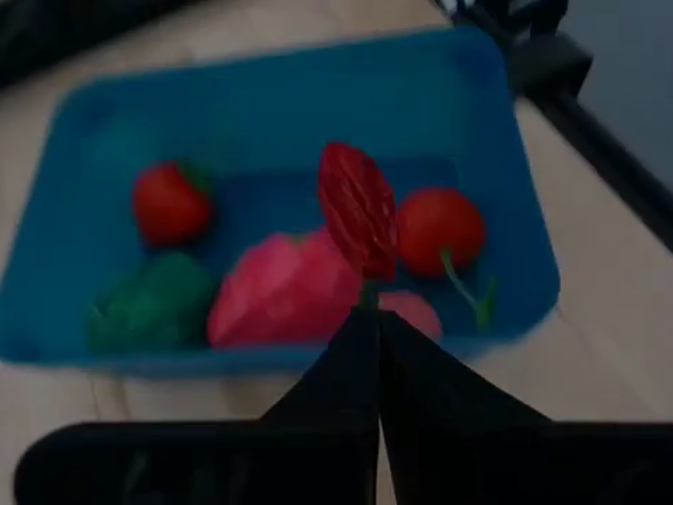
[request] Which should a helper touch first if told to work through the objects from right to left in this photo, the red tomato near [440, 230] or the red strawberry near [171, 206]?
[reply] The red tomato
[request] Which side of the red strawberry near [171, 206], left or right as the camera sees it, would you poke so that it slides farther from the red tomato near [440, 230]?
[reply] Right
